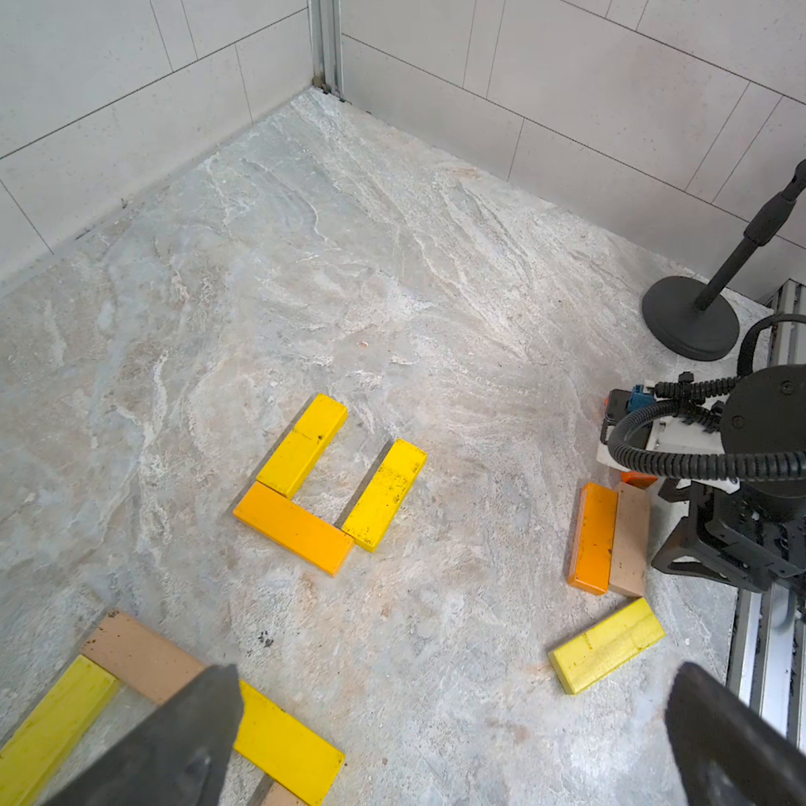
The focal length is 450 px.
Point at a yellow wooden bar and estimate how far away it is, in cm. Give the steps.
Position in the image: (299, 451)
Endpoints: (273, 489), (335, 401)
Apparent size = sqrt((335 - 273)^2 + (489 - 401)^2) = 108 px
Real size ≈ 8.5 cm
Distance = focal length * real size / apparent size = 450 * 8.5 / 108 = 35.4 cm
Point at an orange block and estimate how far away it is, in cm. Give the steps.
Position in the image: (595, 524)
Endpoints: (586, 590), (601, 485)
Apparent size = sqrt((601 - 586)^2 + (590 - 485)^2) = 106 px
Real size ≈ 8.6 cm
Distance = focal length * real size / apparent size = 450 * 8.6 / 106 = 36.5 cm
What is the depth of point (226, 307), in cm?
44.1
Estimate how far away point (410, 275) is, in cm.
50.2
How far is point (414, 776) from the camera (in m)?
0.289
